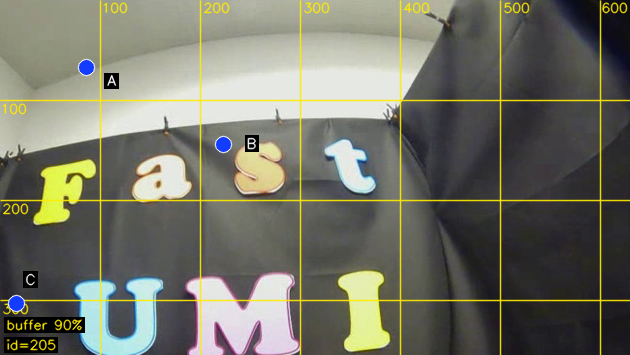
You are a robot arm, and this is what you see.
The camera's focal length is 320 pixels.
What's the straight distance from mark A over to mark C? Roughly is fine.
approx 2.09 m
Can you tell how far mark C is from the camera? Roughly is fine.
Mark C sits about 0.68 m away.
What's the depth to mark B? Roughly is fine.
1.30 m, roughly.
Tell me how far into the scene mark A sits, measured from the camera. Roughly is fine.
Looks like 1.90 m.
